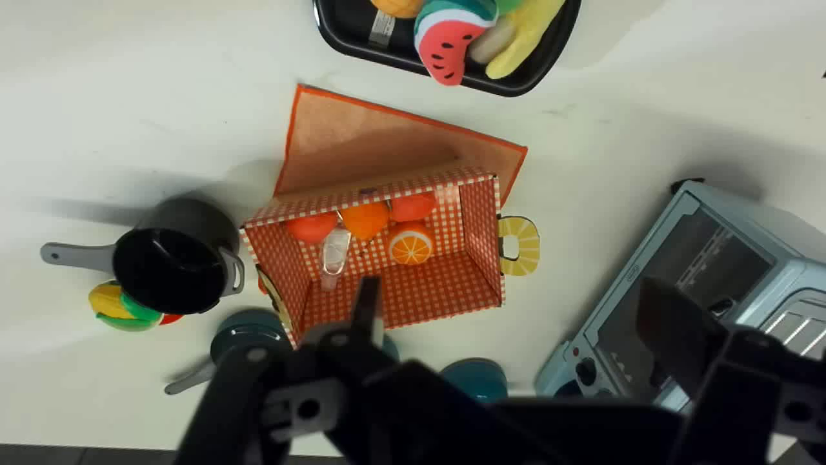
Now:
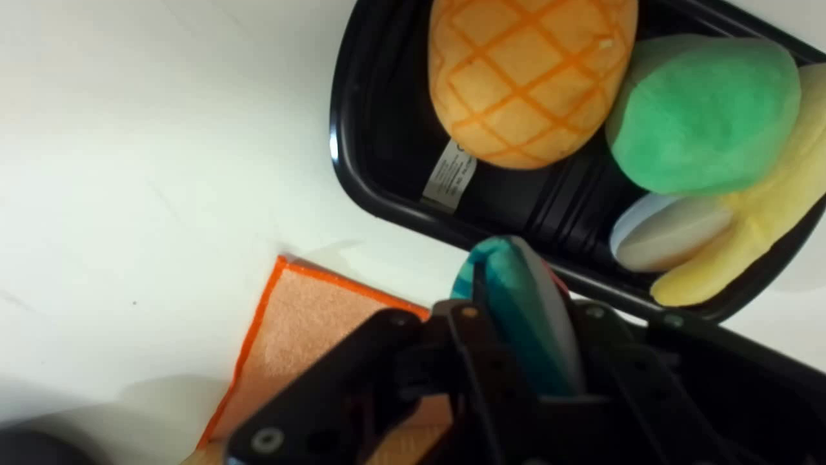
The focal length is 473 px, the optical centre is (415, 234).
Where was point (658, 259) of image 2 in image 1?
[489, 54]
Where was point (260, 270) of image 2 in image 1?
[288, 94]
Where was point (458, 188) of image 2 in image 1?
[388, 33]
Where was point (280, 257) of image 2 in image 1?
[298, 85]
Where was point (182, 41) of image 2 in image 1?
out of view
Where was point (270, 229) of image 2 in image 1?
[289, 70]
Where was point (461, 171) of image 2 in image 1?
[388, 23]
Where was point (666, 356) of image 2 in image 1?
on the gripper
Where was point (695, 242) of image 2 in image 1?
[500, 45]
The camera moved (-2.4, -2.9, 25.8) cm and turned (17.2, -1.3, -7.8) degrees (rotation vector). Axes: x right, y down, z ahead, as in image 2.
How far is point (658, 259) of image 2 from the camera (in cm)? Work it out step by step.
Same point in image 1: (489, 54)
Lens distortion: small
Without the rotation = (489, 54) rotated by (-17.2, 1.3, 7.8) degrees = (508, 215)
Shift in x = 508 - 658 = -150 px
Pixels from centre = 508 - 415 = 93 px
Depth = (focal length * move right - pixels from centre * move ahead) / shift = (473 * (-2.4) - 93 * 25.8) / (-150) = (-1135.2 - 2399.4) / (-150) = -3534.6 / (-150) = 23.6 cm
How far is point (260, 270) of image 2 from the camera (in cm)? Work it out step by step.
Same point in image 1: (288, 94)
Lens distortion: small
Without the rotation = (288, 94) rotated by (-17.2, 1.3, 7.8) degrees = (315, 226)
Shift in x = 315 - 260 = 55 px
Pixels from centre = 315 - 415 = -100 px
Depth = (focal length * move right - pixels from centre * move ahead) / shift = (473 * (-2.4) - (-100) * 25.8) / 55 = (-1135.2 - (-2580)) / 55 = 1444.8 / 55 = 26.3 cm
